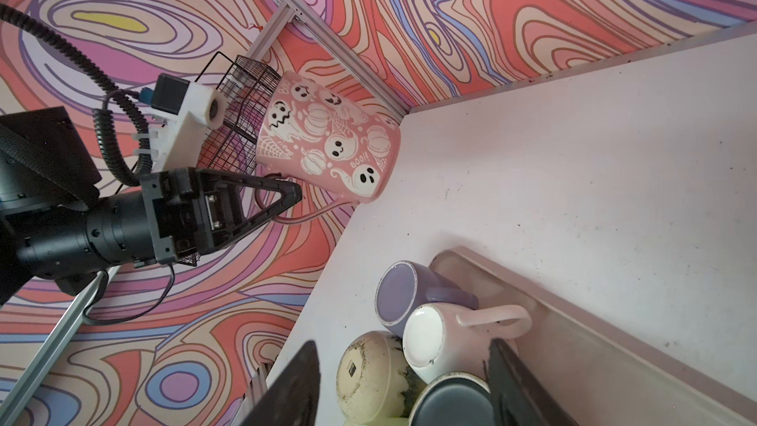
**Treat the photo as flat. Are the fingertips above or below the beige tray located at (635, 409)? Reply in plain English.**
The fingertips appear above the beige tray located at (635, 409) in the photo.

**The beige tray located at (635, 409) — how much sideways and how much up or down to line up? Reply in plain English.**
18.1 centimeters right and 14.9 centimeters down to line up with the beige tray.

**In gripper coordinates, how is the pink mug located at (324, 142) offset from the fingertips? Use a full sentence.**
The move is 5.9 centimeters left, 1.0 centimeters up and 17.5 centimeters forward.

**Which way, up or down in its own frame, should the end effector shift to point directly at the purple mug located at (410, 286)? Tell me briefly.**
Shift down.

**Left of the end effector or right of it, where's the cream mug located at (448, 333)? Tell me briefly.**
It's right for the cream mug located at (448, 333).

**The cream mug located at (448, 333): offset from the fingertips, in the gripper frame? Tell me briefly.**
Shift 4.6 centimeters right, 13.1 centimeters down and 11.0 centimeters forward.

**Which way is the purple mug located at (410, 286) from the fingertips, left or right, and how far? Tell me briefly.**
It comes to 1.8 centimeters right.

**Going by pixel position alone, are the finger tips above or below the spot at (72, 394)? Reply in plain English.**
The finger tips appear above the spot at (72, 394) in the picture.

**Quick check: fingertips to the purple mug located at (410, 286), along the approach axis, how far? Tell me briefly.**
Around 19.0 centimeters to go.

